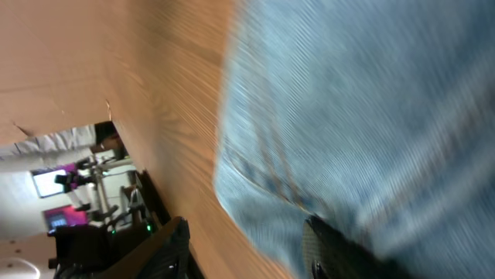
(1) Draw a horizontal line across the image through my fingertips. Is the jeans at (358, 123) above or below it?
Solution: In the image, the jeans at (358, 123) is above the fingertips.
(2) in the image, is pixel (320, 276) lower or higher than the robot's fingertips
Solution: In the image, pixel (320, 276) appears lower than the robot's fingertips.
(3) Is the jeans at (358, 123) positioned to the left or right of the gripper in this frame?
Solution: To reach the jeans at (358, 123), the hand has to go right.
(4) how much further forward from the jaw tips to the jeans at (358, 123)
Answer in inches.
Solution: Along where the gripper points, the separation between its tips and the jeans at (358, 123) is 1.2 inches.
